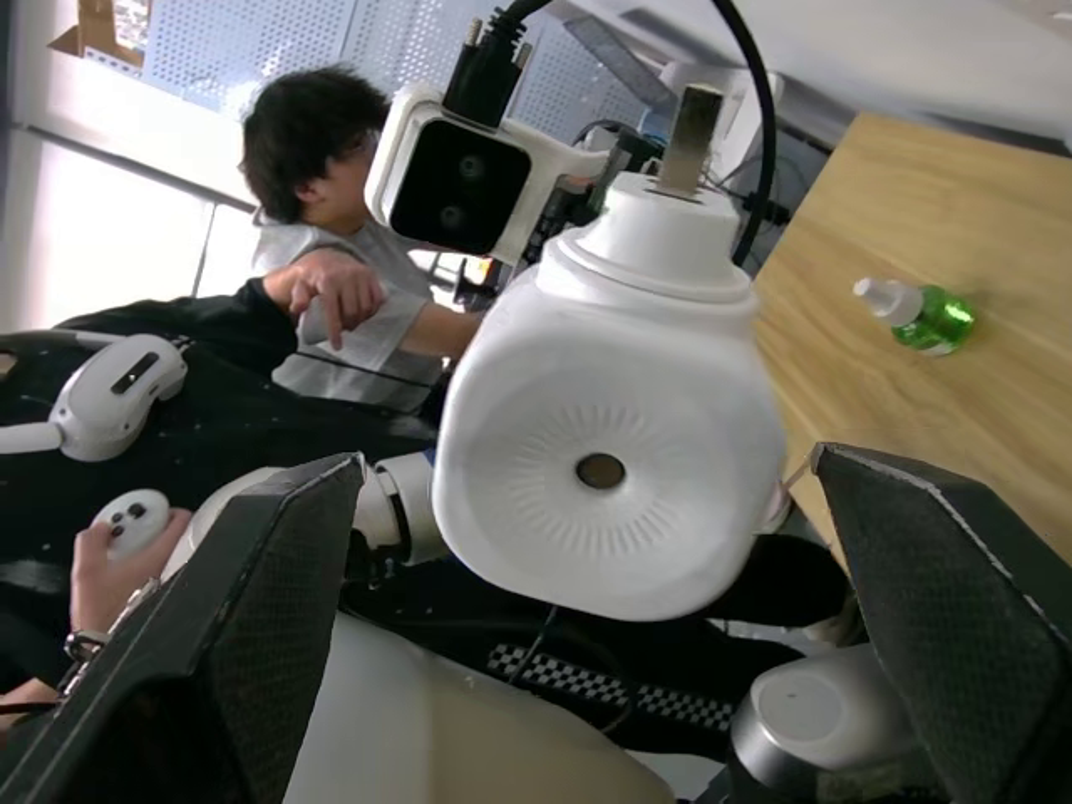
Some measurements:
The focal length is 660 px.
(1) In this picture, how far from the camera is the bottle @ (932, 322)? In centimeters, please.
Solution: 42.5 cm
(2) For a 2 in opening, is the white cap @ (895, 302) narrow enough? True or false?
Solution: True
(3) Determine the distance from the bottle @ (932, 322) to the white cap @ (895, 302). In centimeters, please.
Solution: 2.8 cm
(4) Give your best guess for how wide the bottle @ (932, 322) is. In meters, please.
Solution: 0.038 m
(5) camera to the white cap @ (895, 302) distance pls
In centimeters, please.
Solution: 42.6 cm
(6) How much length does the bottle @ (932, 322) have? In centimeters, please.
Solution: 7.9 cm
